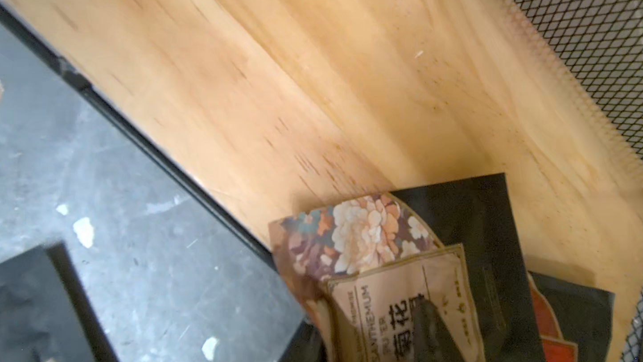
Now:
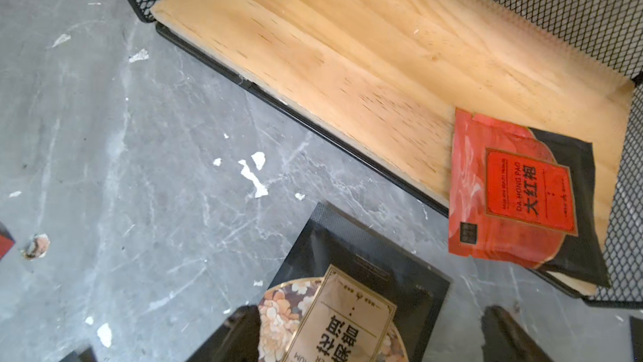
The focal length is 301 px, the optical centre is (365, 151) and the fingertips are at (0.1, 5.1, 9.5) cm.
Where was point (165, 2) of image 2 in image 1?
out of view
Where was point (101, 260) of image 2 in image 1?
[81, 134]
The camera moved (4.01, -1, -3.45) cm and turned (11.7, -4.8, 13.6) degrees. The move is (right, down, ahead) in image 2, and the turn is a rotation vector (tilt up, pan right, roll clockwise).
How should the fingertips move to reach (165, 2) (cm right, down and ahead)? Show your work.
In image 1: out of view, so can't triangulate
Estimated depth ≈ 18.1 cm
Right of the camera ≈ -12.1 cm
Down from the camera ≈ -8.3 cm
From the fingertips = (right, down, depth) − fingertips = (-12.1, -8.3, 18.1) − (0.1, 5.1, 9.5) = (-12.2, -13.4, 8.6) cm
Between the fingers? no
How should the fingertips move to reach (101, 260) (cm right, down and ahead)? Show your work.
In image 1: (81, 134)
Lens distortion: small
With the camera's turn undone = (81, 134) rotated by (-11.7, 4.8, -13.6) degrees = (128, 256)
Shift in x = 128 − 101 = 27 px
Pixels from centre = 128 − 365 = -237 px
Depth = (focal length × move right − pixels from centre × move ahead) ÷ shift = (301 × 4.01 − (-237) × (-3.45)) ÷ 27 = (1207.01 − 817.65) ÷ 27 = 389.36 ÷ 27 = 14.4 cm
Right of the camera ≈ -12.7 cm
Down from the camera ≈ 4.9 cm
From the fingertips = (right, down, depth) − fingertips = (-12.7, 4.9, 14.4) − (0.1, 5.1, 9.5) = (-12.8, -0.2, 4.9) cm
Between the fingers? no
